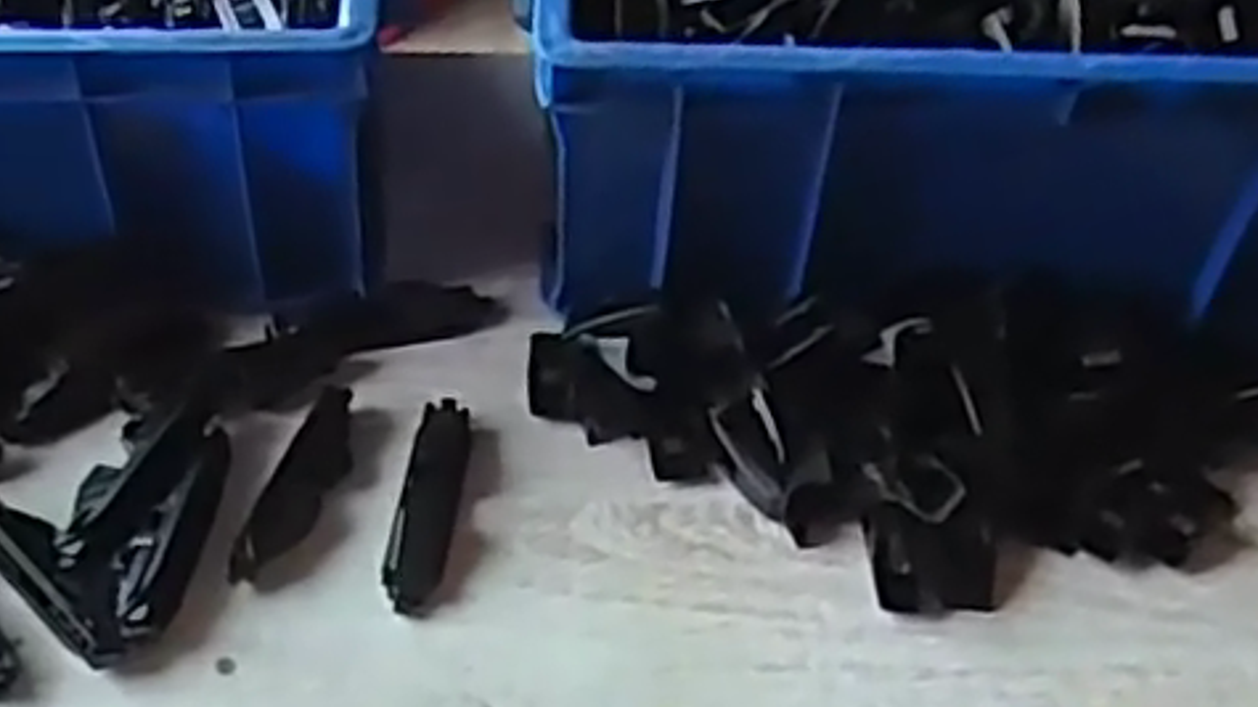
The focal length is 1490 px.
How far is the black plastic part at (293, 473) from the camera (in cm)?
49.4
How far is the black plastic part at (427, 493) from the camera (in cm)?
49.7
